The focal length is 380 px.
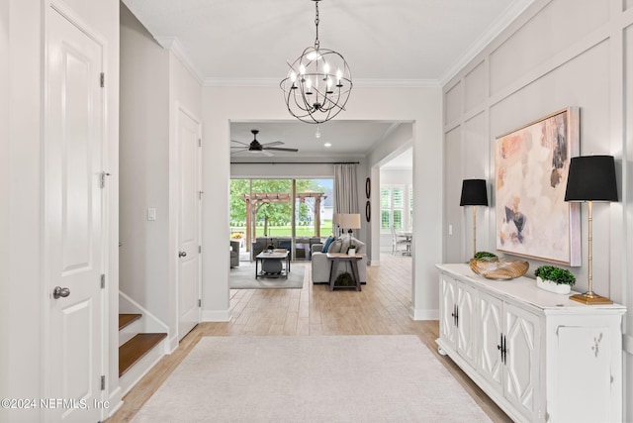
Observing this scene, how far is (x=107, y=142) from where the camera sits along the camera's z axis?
2451 millimetres

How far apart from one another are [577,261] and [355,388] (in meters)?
1.71

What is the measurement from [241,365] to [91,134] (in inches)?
85.2

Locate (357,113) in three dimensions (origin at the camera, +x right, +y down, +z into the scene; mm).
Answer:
(505, -1204, 4727)

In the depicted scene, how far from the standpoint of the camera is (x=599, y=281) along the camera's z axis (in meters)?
2.16

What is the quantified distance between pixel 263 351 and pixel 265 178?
729 centimetres

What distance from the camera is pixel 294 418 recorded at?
244 centimetres

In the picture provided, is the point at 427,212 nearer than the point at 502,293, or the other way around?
the point at 502,293

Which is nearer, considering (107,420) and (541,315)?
(541,315)

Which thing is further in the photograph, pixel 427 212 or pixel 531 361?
pixel 427 212

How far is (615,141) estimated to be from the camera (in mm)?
2004

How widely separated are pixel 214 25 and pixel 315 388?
309 centimetres

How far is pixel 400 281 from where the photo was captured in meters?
7.32

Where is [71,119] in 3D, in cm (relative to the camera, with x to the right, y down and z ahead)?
(-133, -50, 209)

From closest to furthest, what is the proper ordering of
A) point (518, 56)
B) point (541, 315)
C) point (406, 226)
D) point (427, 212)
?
point (541, 315), point (518, 56), point (427, 212), point (406, 226)

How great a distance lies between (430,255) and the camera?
4777mm

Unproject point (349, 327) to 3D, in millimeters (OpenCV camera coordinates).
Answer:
(379, 1325, 4398)

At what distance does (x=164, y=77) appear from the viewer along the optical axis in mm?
3615

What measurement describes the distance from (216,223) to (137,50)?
2013 millimetres

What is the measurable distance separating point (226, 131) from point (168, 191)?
139 centimetres

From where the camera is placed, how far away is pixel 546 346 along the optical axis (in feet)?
6.37

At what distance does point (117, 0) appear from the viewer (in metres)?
2.62

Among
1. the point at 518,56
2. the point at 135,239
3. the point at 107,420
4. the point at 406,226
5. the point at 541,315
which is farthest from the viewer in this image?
the point at 406,226
